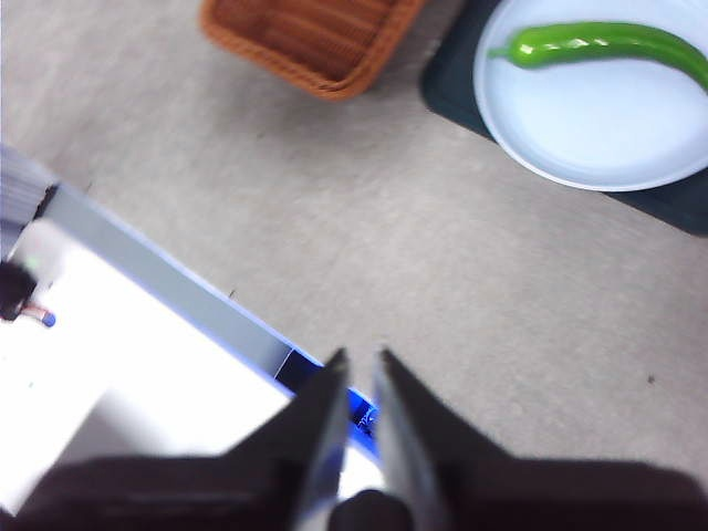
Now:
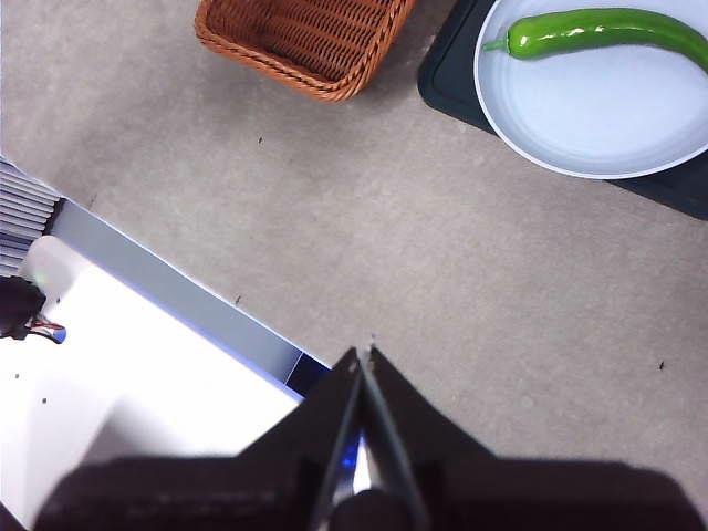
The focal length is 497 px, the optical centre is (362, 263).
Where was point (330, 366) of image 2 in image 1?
[322, 364]
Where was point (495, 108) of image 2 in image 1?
[496, 116]
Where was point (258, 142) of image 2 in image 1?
[258, 137]
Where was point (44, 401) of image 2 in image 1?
[32, 385]
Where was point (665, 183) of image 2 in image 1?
[661, 198]
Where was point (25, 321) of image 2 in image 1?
[16, 304]
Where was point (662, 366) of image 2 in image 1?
[651, 380]
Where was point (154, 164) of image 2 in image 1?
[152, 154]
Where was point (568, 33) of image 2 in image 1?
[571, 45]
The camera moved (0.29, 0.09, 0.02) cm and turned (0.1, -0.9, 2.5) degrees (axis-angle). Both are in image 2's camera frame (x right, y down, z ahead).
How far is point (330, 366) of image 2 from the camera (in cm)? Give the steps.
Same point in image 1: (322, 364)
Lens distortion: small
Without the rotation = (322, 364) rotated by (-0.1, 0.9, -2.5) degrees = (334, 366)
Disparity in x = 334 - 330 = 4 px, too small to triangulate
Depth ≈ 42.6 cm
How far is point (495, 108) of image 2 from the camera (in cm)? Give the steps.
Same point in image 1: (496, 116)
Lens distortion: small
Without the rotation = (496, 116) rotated by (-0.1, 0.9, -2.5) degrees = (498, 110)
Disparity in x = 498 - 495 = 3 px, too small to triangulate
Depth ≈ 39.8 cm
